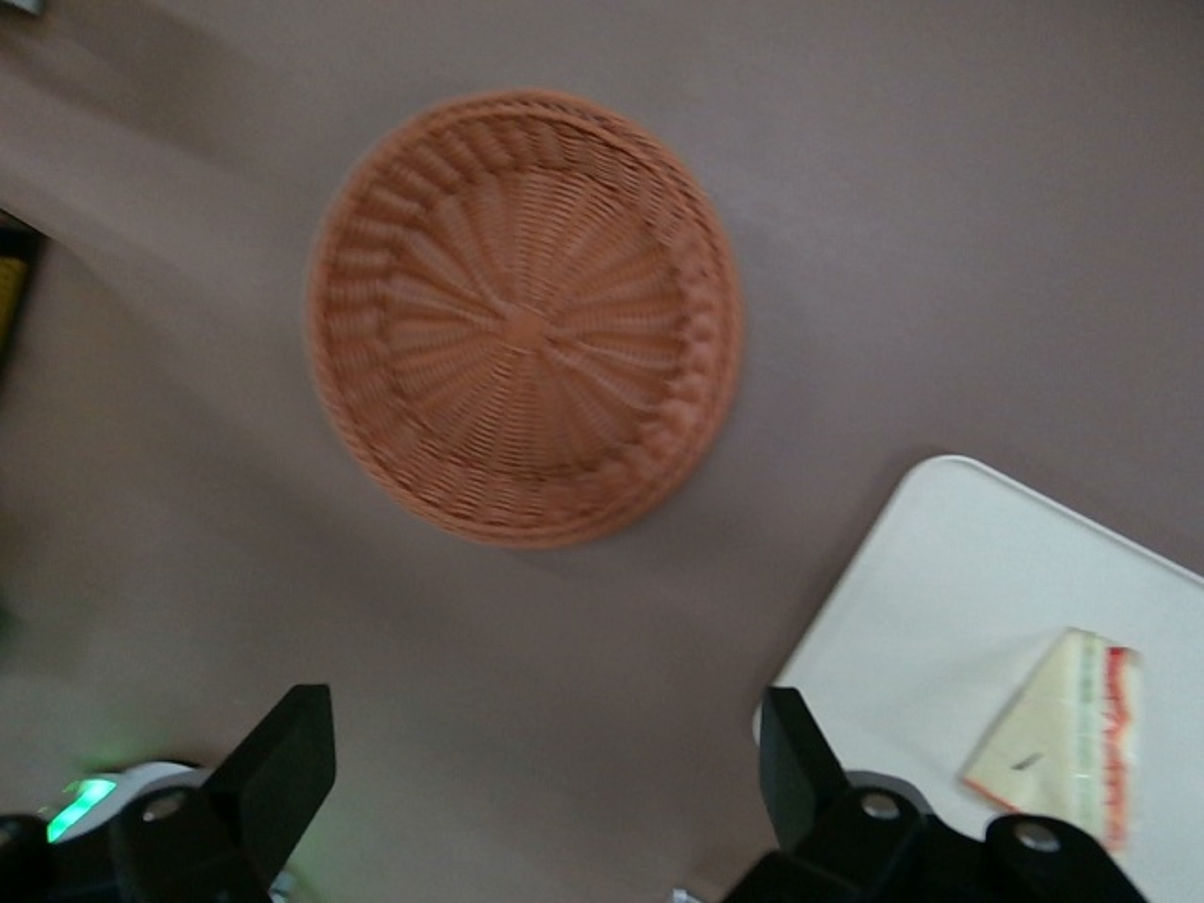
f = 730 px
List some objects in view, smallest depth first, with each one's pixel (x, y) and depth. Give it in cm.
1. white cutting board: [967, 576], 51.0 cm
2. round wicker basket: [525, 311], 51.2 cm

